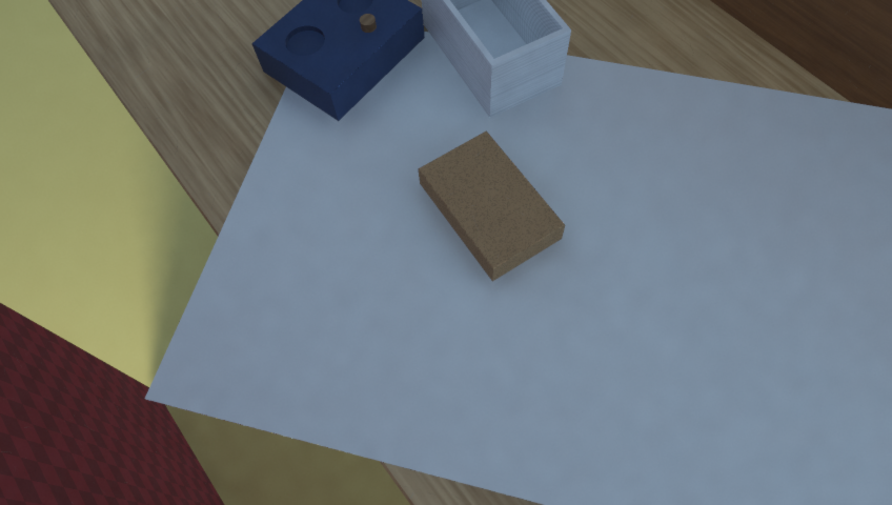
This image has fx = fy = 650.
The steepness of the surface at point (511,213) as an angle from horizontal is 0 deg.
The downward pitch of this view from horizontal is 64 deg.
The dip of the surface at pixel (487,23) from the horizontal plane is 0 deg.
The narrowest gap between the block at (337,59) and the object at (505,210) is 4in.
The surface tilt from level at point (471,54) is 90 deg.
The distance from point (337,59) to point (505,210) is 8in.
